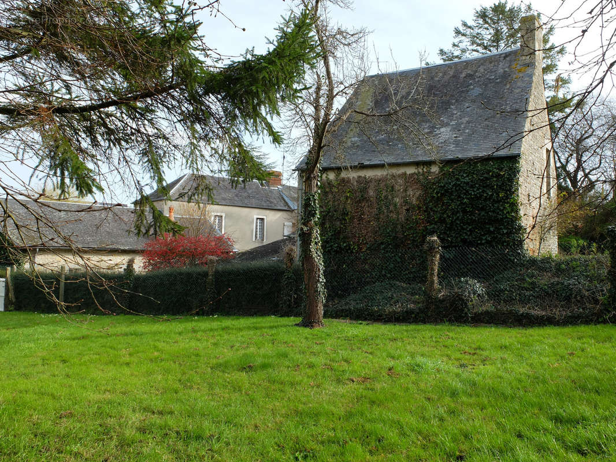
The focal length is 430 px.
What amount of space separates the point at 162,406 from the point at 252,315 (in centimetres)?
874

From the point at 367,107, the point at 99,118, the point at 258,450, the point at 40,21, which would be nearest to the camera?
the point at 258,450

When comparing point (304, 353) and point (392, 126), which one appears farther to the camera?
point (392, 126)

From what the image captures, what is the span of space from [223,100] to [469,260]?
8.61m

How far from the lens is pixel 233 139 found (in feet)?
18.3

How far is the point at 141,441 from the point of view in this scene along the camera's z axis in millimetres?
3572

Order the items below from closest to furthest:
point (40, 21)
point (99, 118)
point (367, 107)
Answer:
point (40, 21), point (99, 118), point (367, 107)

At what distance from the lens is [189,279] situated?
14.2 m

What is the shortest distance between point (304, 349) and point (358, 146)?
34.1 feet

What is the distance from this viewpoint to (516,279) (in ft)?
34.3

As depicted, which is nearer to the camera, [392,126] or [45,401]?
[45,401]

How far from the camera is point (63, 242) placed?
3219 millimetres

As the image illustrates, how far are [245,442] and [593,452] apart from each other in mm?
2602

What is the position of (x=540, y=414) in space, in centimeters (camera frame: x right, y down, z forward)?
(201, 159, 372)

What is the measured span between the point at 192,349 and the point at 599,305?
301 inches

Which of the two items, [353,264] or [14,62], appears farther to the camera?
[353,264]

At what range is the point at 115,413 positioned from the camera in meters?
4.07

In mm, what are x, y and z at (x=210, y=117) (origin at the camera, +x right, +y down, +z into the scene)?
(-1224, -1419, 5371)

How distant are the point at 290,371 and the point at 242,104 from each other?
3358 mm

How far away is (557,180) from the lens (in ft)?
9.52

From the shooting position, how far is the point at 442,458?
316cm

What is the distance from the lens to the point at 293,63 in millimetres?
4980

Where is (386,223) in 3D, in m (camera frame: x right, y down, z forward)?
(2.63, -0.26, 14.46)
